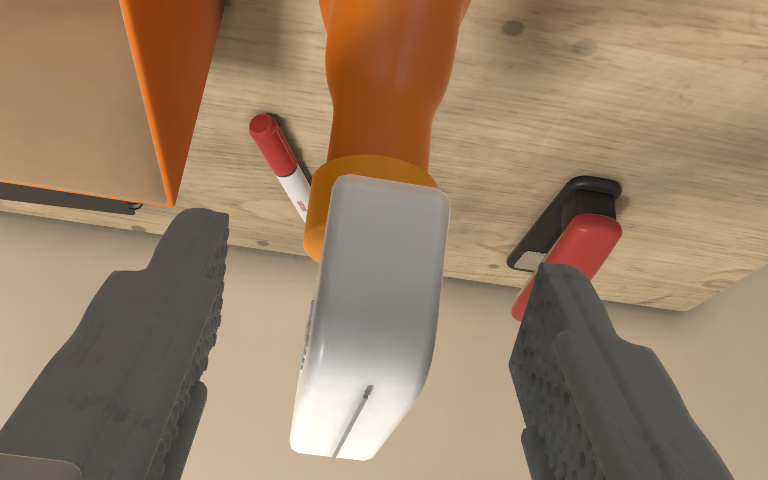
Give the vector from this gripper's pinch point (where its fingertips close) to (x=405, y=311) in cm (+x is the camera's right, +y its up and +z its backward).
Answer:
(0.6, -0.2, 2.1)

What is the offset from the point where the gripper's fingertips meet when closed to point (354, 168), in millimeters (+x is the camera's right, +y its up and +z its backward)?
(-5, 29, -13)

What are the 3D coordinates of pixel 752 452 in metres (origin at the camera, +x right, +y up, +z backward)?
(0.326, -0.188, -0.617)

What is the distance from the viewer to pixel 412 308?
0.435 feet

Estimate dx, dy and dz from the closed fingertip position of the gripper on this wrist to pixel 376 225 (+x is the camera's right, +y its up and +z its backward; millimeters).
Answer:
(0, 14, 19)

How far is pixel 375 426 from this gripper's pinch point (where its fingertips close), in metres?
0.031

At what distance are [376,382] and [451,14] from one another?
10.5 cm

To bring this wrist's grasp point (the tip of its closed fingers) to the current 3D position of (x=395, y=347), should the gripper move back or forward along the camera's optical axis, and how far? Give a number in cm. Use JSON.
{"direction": "back", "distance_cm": 2.1}

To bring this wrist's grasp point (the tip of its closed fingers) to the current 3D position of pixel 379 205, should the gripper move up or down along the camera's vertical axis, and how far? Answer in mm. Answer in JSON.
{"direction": "up", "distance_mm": 18}

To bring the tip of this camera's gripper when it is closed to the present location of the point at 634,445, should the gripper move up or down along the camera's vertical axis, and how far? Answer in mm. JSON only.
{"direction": "down", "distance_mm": 18}

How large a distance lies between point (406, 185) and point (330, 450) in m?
0.082

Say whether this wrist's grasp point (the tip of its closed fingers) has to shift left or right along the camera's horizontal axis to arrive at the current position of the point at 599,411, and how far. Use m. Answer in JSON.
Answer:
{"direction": "right", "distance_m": 0.034}

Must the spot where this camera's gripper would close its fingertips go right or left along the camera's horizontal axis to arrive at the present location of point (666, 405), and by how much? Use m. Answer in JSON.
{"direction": "right", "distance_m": 0.046}

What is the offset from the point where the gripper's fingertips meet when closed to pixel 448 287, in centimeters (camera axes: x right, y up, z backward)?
(6.0, -3.2, -48.4)

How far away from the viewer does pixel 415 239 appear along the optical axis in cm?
13.5

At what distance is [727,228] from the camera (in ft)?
1.678

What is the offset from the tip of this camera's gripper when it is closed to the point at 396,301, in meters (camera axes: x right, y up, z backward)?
(0.004, 0.000, 0.021)

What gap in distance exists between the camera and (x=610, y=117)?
0.407m

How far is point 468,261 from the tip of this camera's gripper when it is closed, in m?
0.455

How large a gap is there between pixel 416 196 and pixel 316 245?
4.3cm
